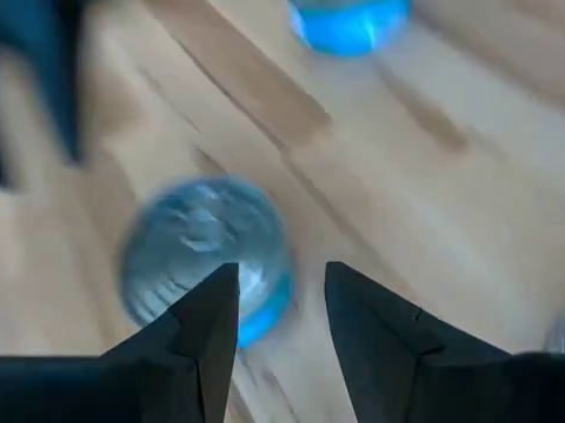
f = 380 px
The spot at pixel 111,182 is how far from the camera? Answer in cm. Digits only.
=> 25.2
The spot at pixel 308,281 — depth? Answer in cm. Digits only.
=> 19.6
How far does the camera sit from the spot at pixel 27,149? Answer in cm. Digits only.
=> 28.6
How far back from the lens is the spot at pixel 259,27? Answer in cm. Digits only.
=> 29.5
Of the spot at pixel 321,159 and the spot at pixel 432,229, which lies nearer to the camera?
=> spot at pixel 432,229
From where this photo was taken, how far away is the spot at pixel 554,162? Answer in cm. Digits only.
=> 20.0
